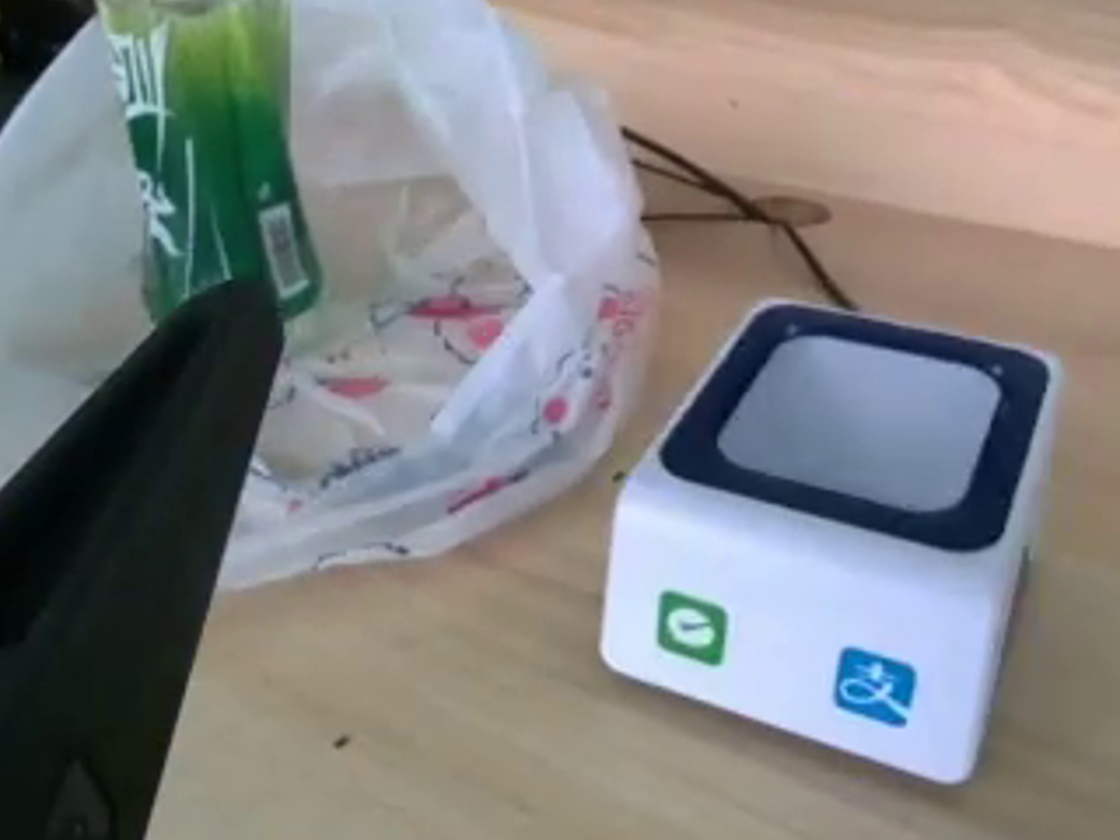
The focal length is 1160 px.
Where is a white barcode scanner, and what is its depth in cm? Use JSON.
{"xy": [838, 533], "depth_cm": 27.4}
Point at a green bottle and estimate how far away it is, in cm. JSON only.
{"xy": [201, 54], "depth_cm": 40.8}
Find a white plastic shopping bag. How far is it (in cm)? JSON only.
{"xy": [453, 246], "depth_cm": 54.5}
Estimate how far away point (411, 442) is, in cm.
39.5
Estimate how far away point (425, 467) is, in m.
0.376
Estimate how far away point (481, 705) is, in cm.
30.4
